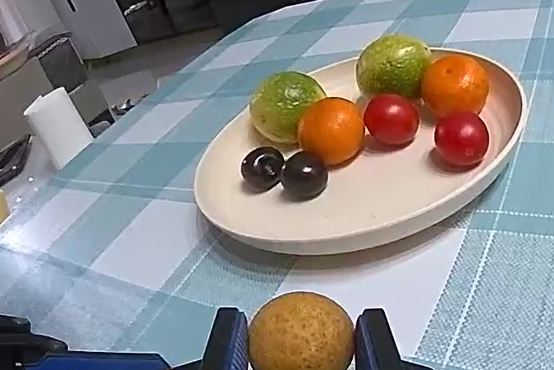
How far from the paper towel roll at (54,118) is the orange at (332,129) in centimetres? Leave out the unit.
53.1
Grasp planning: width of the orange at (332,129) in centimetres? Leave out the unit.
3.8
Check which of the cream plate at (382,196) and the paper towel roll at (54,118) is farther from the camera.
paper towel roll
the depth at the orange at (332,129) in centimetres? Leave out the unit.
28.1
